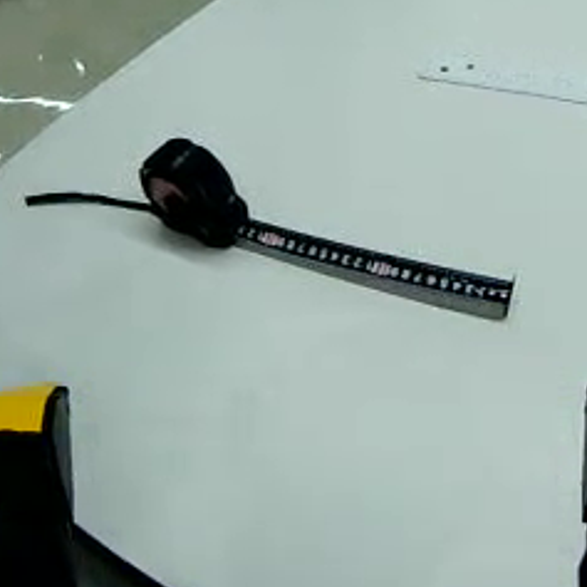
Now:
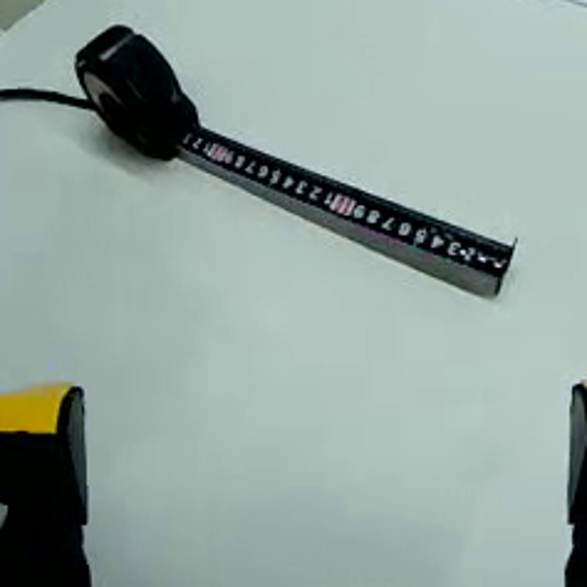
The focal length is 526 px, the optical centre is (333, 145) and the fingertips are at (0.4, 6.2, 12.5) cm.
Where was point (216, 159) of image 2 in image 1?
[270, 244]
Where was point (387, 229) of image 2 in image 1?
[417, 281]
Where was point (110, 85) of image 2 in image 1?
[180, 188]
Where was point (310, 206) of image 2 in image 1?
[354, 272]
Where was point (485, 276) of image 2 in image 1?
[496, 306]
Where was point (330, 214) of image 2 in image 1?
[371, 276]
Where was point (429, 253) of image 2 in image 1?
[452, 294]
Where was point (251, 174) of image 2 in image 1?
[301, 253]
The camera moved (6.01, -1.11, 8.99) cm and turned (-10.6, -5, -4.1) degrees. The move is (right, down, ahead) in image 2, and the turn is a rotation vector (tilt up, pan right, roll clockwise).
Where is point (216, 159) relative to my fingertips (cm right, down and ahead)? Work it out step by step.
Match in image 1: (270, 244)
Lens distortion: small
Without the rotation = (270, 244) rotated by (10.6, 5, 4.1) degrees = (314, 142)
Shift in x = 314 - 216 = 98 px
Pixels from centre = 314 - 333 = -19 px
Depth = (focal length * move right - pixels from centre * move ahead) / shift = (526 * 6.01 - (-19) * 8.99) / 98 = (3161.26 - (-170.81)) / 98 = 3332.07 / 98 = 34.0 cm
Right of the camera = (x - centre x) * depth / focal length = (216 - 333) * 34.0 / 526 = -7.6 cm
Down from the camera = (y - centre y) * depth / focal length = (159 - 145) * 34.0 / 526 = 0.9 cm
Offset = (right, down, depth) - fingertips = (-7.6, 0.9, 34.0) - (0.4, 6.2, 12.5) = (-8.0, -5.3, 21.5) cm
Between the fingers? no
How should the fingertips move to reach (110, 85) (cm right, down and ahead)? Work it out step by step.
Match in image 1: (180, 188)
Lens distortion: too large to triangulate
Estimated depth: about 32.3 cm
Right of the camera: about -14.7 cm
Down from the camera: about -4.0 cm
Offset = (right, down, depth) - fingertips = (-14.7, -4.0, 32.3) - (0.4, 6.2, 12.5) = (-15.1, -10.2, 19.8) cm
Between the fingers? no
